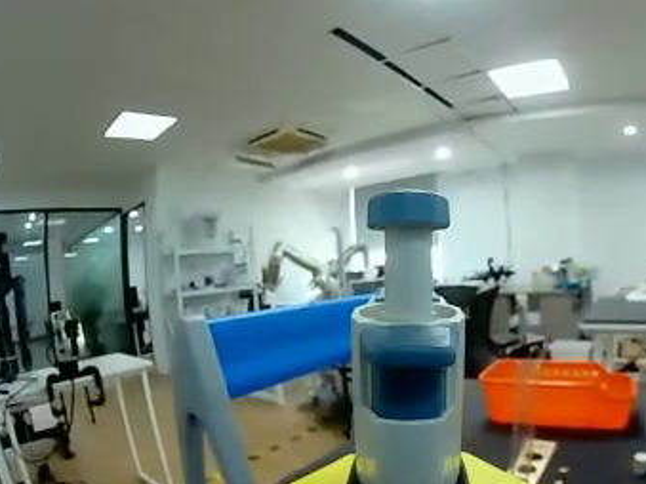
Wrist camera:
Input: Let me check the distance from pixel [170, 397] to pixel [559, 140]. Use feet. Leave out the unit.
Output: 16.9
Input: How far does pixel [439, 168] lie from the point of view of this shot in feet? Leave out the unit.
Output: 18.7
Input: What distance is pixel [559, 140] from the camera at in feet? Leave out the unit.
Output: 13.7
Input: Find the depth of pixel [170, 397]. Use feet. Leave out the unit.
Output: 11.9
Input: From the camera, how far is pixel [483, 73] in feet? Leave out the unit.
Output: 9.7
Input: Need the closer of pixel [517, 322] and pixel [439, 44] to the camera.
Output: pixel [439, 44]
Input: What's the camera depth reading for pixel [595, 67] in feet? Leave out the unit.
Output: 8.3
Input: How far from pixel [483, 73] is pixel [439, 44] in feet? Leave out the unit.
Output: 2.0
